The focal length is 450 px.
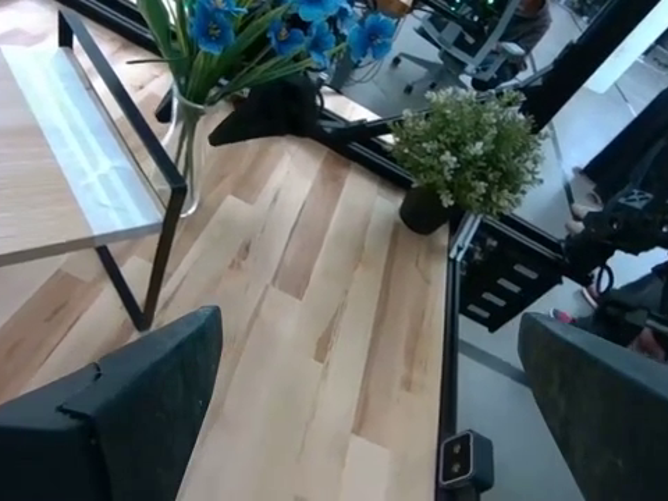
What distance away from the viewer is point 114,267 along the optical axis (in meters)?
0.430

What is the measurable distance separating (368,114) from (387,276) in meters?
0.368

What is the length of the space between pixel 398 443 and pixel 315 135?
0.470m

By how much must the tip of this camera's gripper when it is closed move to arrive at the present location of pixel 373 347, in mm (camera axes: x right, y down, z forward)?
(34, 89, 397)

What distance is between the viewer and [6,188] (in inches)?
10.54

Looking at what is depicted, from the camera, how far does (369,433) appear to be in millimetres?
437

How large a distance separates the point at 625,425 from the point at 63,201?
0.305 meters

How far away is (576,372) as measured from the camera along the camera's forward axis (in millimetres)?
85

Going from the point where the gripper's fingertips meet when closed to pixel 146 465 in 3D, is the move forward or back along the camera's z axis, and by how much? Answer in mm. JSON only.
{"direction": "back", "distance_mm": 36}

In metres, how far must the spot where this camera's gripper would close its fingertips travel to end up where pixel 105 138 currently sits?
0.298

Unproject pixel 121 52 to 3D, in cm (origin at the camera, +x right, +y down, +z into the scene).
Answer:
(-30.6, -28.6, 64.9)

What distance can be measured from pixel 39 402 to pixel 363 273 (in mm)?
522

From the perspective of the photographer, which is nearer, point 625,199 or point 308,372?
point 308,372

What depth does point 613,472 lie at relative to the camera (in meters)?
0.076

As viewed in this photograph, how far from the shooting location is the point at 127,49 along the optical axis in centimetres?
66.0

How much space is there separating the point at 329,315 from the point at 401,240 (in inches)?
7.84

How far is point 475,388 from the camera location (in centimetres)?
174.7

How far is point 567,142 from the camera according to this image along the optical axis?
3.553 m

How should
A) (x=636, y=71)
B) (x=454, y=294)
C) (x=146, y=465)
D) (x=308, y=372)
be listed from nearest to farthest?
(x=146, y=465), (x=308, y=372), (x=454, y=294), (x=636, y=71)

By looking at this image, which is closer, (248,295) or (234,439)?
(234,439)

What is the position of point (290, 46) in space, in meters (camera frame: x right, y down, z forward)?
(-0.032, -0.150, 0.332)

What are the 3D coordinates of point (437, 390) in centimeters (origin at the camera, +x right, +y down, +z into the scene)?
(11.7, 15.8, 50.7)

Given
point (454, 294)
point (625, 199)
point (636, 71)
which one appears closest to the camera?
point (454, 294)

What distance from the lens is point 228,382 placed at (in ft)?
1.346

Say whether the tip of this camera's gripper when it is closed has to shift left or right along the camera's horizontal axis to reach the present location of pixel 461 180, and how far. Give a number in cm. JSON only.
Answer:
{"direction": "right", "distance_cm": 14.6}

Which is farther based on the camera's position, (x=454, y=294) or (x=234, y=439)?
(x=454, y=294)

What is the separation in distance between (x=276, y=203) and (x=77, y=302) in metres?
0.268
